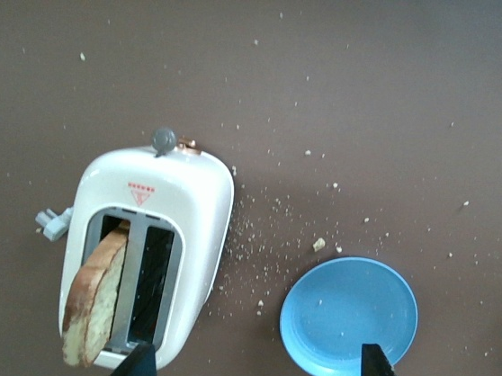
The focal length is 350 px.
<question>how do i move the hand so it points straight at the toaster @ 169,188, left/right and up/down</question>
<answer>Left 0.090 m / up 0.077 m</answer>
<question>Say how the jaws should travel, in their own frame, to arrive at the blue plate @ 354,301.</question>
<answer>Right 0.115 m / down 0.088 m / forward 0.338 m</answer>
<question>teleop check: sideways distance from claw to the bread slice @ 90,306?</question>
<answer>Left 0.137 m</answer>
